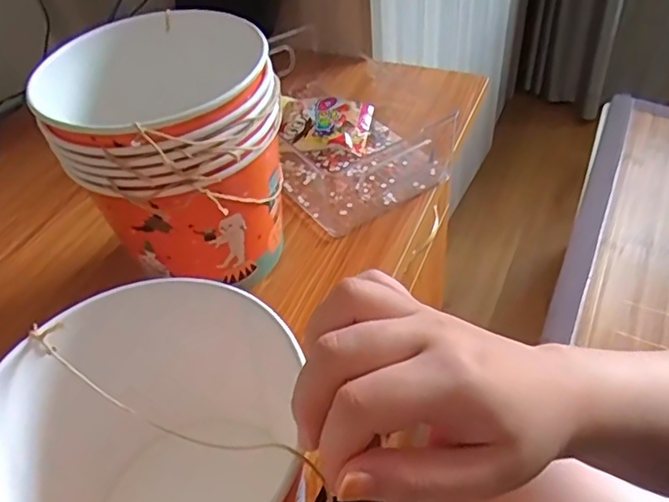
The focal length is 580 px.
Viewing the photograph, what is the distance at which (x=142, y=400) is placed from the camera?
33.5 cm

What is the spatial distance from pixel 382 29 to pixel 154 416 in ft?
1.913

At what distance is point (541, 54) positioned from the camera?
167.8 centimetres

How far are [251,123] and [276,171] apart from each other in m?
0.077

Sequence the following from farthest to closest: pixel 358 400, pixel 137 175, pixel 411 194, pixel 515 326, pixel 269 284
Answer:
1. pixel 515 326
2. pixel 411 194
3. pixel 269 284
4. pixel 137 175
5. pixel 358 400

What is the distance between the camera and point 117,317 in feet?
1.055

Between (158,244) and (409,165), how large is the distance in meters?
0.265

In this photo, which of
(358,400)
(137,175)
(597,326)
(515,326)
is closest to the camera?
(358,400)

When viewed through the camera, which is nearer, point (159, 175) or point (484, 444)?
point (484, 444)

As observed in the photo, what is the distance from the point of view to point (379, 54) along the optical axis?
759mm

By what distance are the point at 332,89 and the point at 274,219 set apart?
282mm

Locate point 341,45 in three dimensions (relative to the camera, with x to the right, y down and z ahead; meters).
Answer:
(0.009, -0.262, 0.738)

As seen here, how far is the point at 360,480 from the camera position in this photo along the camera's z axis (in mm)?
210

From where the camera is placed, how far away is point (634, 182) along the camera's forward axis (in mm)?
1006

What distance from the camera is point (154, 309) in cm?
32.4

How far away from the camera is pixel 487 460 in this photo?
22.4cm

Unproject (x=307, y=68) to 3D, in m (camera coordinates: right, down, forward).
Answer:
(-0.032, -0.223, 0.707)

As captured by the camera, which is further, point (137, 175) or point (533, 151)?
point (533, 151)

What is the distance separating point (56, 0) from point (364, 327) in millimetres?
888

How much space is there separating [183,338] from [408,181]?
1.001ft

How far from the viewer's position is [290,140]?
0.619 metres

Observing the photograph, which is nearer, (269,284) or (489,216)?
(269,284)

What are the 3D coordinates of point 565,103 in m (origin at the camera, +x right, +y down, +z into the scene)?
(0.737, -0.468, 1.840)
